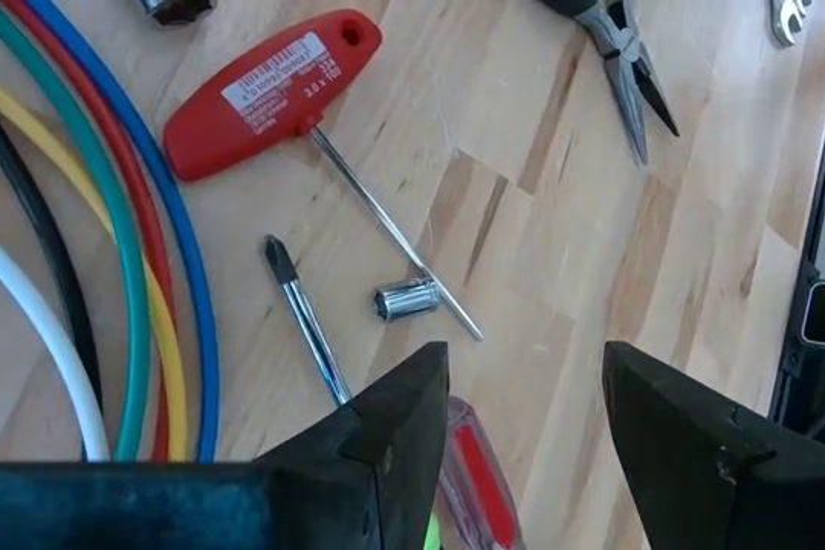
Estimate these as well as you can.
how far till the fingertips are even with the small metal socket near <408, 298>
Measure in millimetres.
That'd be 65 mm.
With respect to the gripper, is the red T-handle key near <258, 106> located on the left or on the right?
Should be left.
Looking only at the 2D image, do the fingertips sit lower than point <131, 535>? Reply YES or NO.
NO.
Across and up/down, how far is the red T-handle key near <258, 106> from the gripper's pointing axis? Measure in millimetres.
Shift 76 mm left and 54 mm up.
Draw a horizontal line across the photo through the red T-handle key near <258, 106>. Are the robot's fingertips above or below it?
In the photo, the robot's fingertips are below the red T-handle key near <258, 106>.
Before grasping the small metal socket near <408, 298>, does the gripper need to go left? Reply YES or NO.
YES
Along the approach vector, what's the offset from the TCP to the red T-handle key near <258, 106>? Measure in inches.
Around 2.1 in forward.
